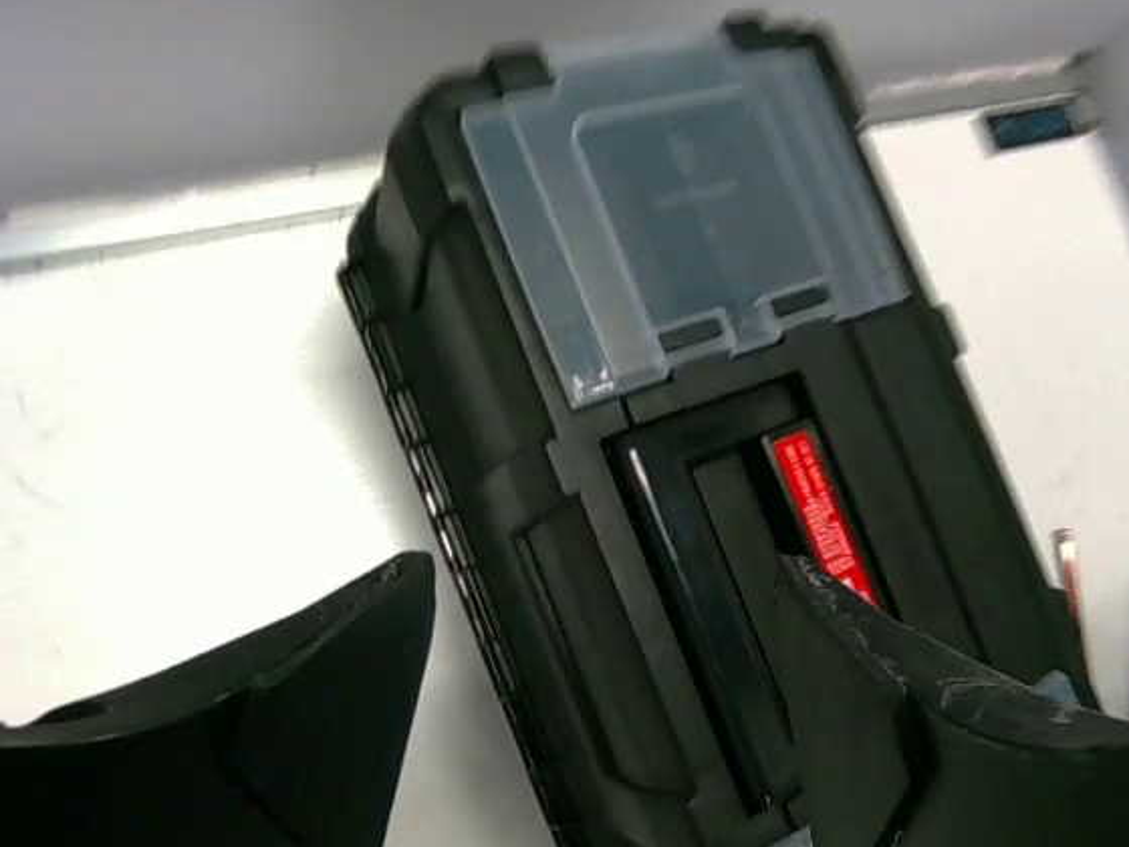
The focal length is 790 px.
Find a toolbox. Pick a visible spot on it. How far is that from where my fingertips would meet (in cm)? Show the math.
Where the fingertips would meet: at (601, 573), depth ≈ 14.9 cm
Toolbox: at (660, 345), depth ≈ 25.9 cm
Ahead = object depth - fingertip depth = 25.9 - 14.9 = 11.0 cm
Right of the fingertips ≈ 1.5 cm
Down from the fingertips ≈ -6.2 cm
Total distance = √(ahead² + right² + down²) = √(11.0² + 1.5² + (-6.2)²) = 12.7 cm
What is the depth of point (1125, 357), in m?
0.61
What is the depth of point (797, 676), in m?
0.13
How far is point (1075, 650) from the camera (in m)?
0.29
